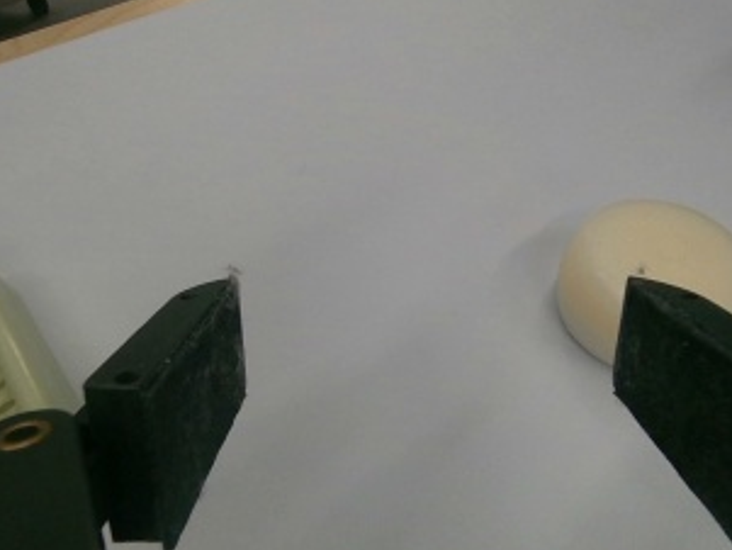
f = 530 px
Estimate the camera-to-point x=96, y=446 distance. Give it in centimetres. 6.8 cm
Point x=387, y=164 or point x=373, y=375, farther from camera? point x=387, y=164
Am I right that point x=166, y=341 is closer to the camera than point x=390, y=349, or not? yes
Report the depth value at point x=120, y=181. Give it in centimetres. 26.4 cm
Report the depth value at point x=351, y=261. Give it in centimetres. 23.1 cm
